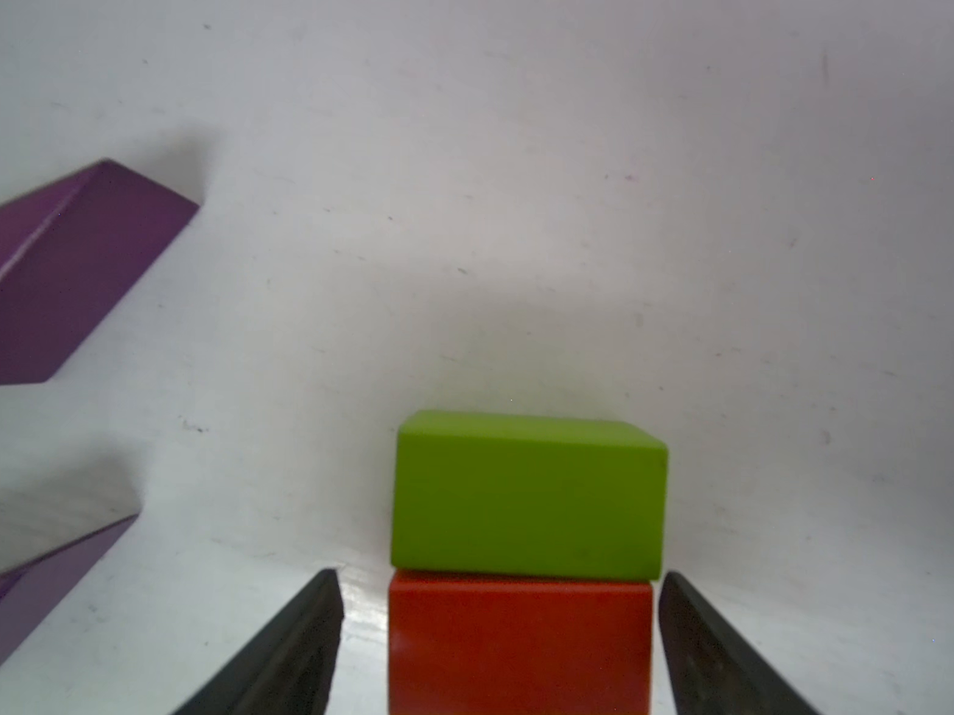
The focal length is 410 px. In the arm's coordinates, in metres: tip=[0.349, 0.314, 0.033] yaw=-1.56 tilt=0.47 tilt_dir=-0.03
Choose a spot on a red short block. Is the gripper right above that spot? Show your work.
Red short block: at (501, 647)
Spot straight below the gripper: (491, 596)
Offset right in the image ≈ 0.002 m
Offset up in the image ≈ -0.004 m
Image right, in the arm's axes = (cos(yaw), sin(yaw)) = (cos(-1.56), sin(-1.56)) = (0.011, -1.000)
Image up, in the arm's axes = (-sin(yaw), cos(yaw)) = (1.000, 0.011)
Move = offset right * image right + offset up * image up = 0.002 * (0.011, -1.000) + (-0.004) * (1.000, 0.011) = (-0.004, -0.002) m
New position = tip + move = (0.349, 0.314) + (-0.004, -0.002) = (0.345, 0.312) m
Length of the move = sqrt((-0.004)^2 + (-0.002)^2) = 0.004 m
Lined up (within 0.02 m)? 0.004 < 0.02, so yes
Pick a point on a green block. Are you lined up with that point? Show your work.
Green block: at (522, 495)
Spot straight below the gripper: (491, 596)
Offset right in the image ≈ 0.006 m
Offset up in the image ≈ 0.023 m
Image right, in the arm's axes = (cos(yaw), sin(yaw)) = (cos(-1.56), sin(-1.56)) = (0.011, -1.000)
Image up, in the arm's axes = (-sin(yaw), cos(yaw)) = (1.000, 0.011)
Move = offset right * image right + offset up * image up = 0.006 * (0.011, -1.000) + 0.023 * (1.000, 0.011) = (0.023, -0.006) m
New position = tip + move = (0.349, 0.314) + (0.023, -0.006) = (0.372, 0.308) m
Length of the move = sqrt(0.023^2 + (-0.006)^2) = 0.024 m
Lined up (within 0.02 m)? 0.024 >= 0.02, so no
